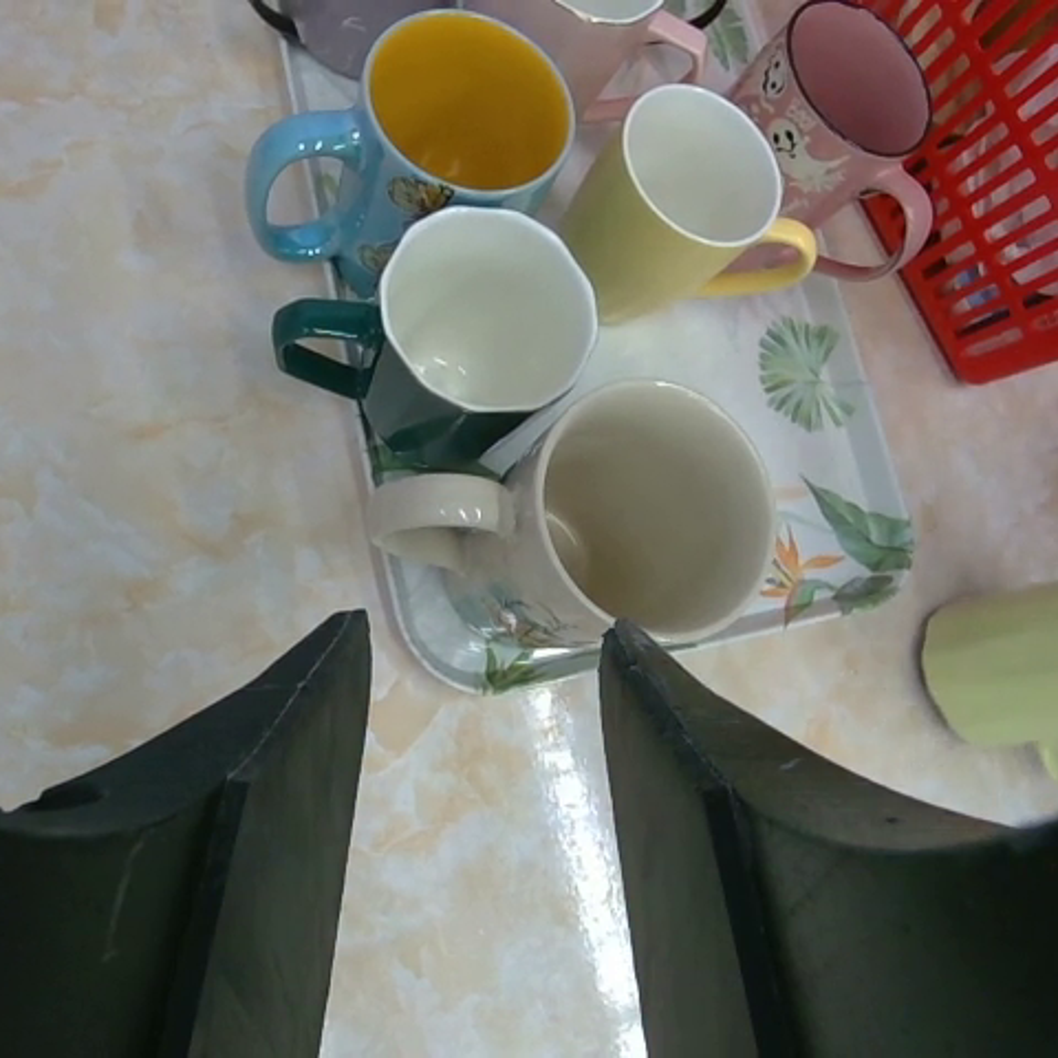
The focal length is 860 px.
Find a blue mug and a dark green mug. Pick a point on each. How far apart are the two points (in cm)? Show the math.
Blue mug: pixel (459, 120), depth ≈ 37.5 cm
Dark green mug: pixel (479, 329), depth ≈ 34.6 cm
Offset across the image ≈ 9.9 cm
Depth offset = 37.5 - 34.6 = 2.9 cm
Total distance = √(offset across the image² + depth offset²) = √(9.9² + 2.9²) = 10.3 cm
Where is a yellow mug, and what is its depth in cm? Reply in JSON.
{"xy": [679, 192], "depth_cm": 41.1}
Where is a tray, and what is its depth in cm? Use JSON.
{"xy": [774, 358], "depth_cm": 50.2}
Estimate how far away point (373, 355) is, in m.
0.333
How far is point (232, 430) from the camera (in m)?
0.396
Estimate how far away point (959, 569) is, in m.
0.518
